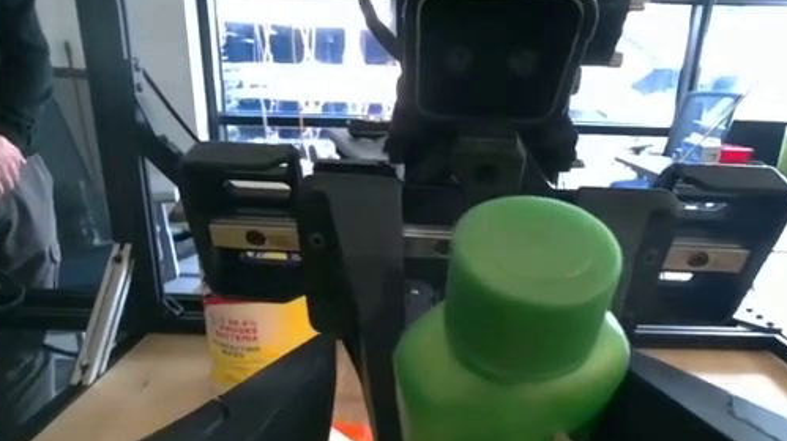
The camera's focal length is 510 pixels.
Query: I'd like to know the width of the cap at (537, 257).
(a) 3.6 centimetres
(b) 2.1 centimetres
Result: (b) 2.1 centimetres
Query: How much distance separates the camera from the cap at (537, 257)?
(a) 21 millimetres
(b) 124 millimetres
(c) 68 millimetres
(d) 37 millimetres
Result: (c) 68 millimetres
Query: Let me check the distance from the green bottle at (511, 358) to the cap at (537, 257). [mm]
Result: 14 millimetres
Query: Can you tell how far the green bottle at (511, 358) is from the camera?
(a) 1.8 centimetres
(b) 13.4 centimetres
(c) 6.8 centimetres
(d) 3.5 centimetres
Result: (c) 6.8 centimetres
